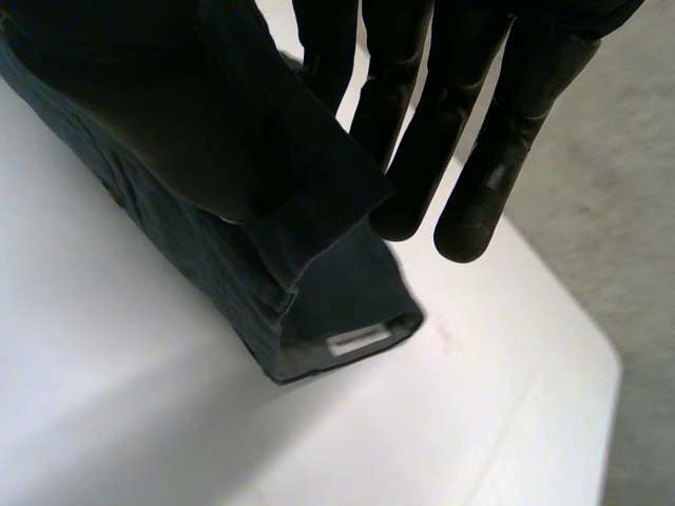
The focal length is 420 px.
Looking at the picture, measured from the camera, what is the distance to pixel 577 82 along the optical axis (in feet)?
2.092

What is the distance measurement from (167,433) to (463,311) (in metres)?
0.353

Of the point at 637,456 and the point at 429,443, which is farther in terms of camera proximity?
the point at 637,456

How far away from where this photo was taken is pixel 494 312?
532mm

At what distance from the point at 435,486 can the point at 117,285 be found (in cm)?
28.6

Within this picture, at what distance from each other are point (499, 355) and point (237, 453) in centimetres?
33.6

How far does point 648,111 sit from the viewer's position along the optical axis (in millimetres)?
597

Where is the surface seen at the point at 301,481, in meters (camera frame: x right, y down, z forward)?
(-0.022, 0.156, 0.277)

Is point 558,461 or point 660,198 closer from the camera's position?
point 558,461

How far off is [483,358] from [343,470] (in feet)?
0.766

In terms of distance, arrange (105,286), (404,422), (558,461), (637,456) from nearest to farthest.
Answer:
(105,286)
(404,422)
(558,461)
(637,456)

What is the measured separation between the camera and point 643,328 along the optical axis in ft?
2.211

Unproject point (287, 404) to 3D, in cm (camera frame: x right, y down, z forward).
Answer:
(-3.4, 11.3, 30.2)

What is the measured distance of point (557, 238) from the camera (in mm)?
718

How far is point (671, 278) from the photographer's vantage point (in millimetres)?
634

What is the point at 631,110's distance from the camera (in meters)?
0.608

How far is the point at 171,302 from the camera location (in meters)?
0.293
